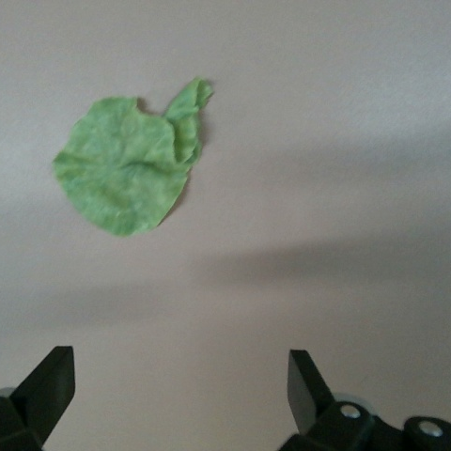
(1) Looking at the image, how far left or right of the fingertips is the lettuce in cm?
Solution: Estimate: 5.5 cm left.
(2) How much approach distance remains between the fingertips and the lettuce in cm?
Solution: Looks like 14.9 cm.
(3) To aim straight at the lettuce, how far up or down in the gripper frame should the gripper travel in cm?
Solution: Approximately 10.0 cm up.
